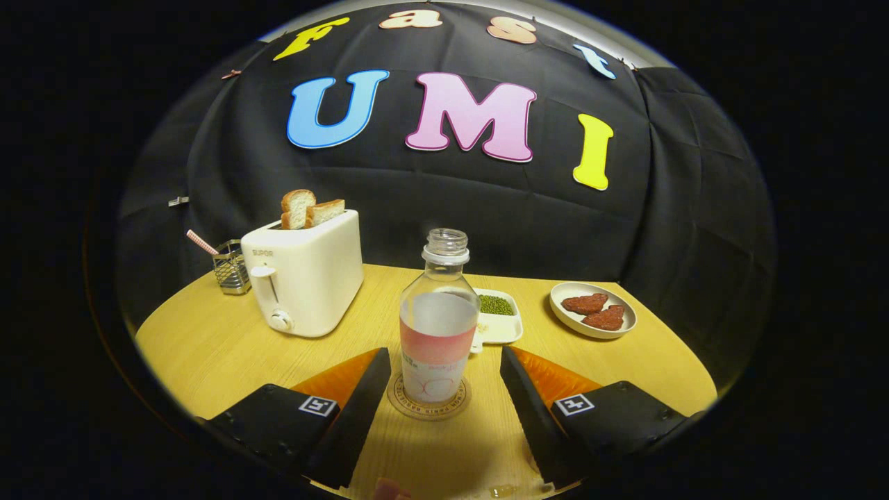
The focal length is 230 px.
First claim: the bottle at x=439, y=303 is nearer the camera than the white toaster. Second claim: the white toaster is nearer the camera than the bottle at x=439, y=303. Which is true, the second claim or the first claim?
the first claim
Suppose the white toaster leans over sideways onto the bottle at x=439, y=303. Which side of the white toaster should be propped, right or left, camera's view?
right
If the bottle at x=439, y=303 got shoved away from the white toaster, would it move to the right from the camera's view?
yes
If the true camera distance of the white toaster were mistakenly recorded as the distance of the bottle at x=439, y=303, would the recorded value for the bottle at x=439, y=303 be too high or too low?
too high
